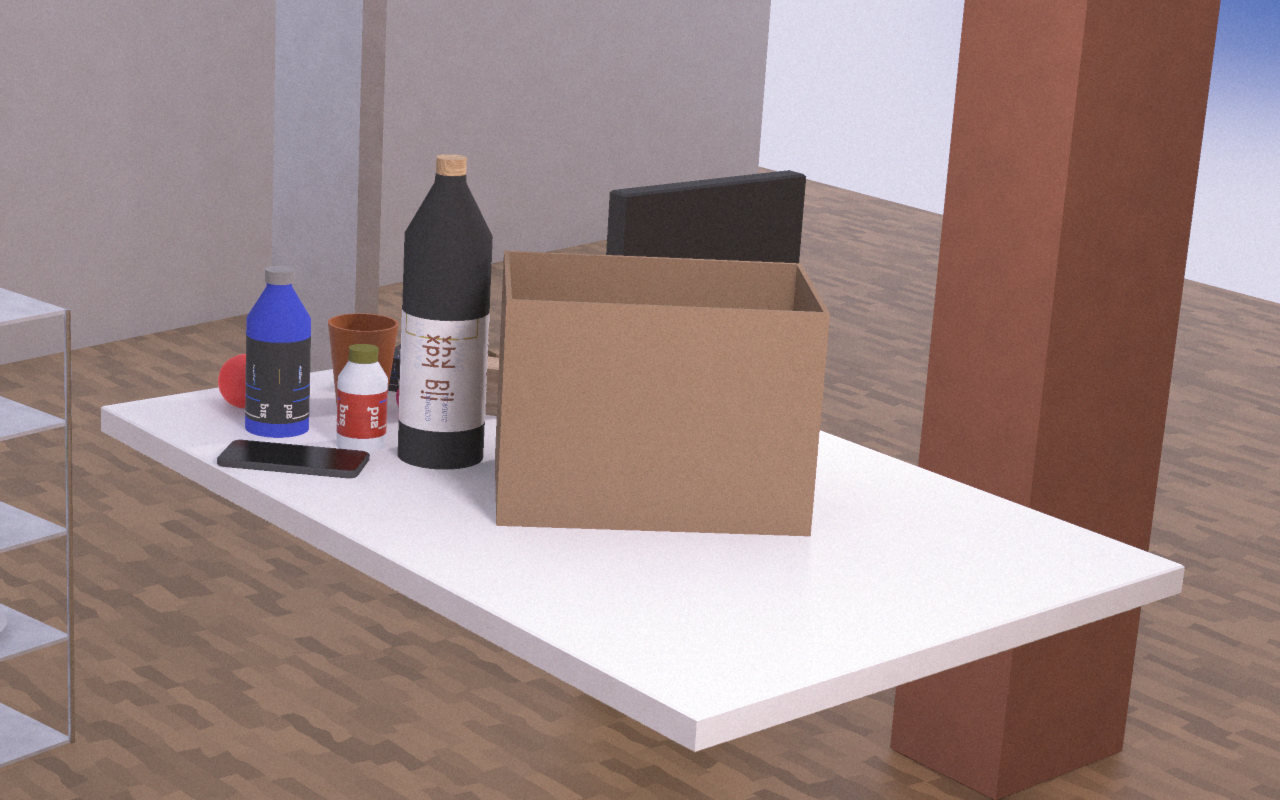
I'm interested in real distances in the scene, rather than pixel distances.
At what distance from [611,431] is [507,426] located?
97 millimetres

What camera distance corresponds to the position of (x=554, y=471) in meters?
2.168

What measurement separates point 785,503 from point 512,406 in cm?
27.7

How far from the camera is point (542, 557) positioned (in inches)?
82.95

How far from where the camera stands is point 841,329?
6.253 m

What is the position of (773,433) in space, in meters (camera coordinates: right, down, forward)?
(0.126, 0.032, 2.172)

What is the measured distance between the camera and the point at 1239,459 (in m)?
5.331

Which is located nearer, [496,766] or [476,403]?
[476,403]

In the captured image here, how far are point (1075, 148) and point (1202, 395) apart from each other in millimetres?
2720

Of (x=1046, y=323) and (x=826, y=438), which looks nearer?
(x=826, y=438)

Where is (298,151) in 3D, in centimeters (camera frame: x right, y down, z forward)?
(-66.5, -48.4, 449.8)

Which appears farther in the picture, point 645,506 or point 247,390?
point 247,390

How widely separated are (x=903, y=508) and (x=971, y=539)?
0.323ft

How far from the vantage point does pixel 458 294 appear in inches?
89.75

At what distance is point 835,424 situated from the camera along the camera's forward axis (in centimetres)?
540.3

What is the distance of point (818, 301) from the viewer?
2.184 m

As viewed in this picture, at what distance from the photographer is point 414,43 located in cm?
629.1

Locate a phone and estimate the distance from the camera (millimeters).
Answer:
[293, 459], 2306 millimeters
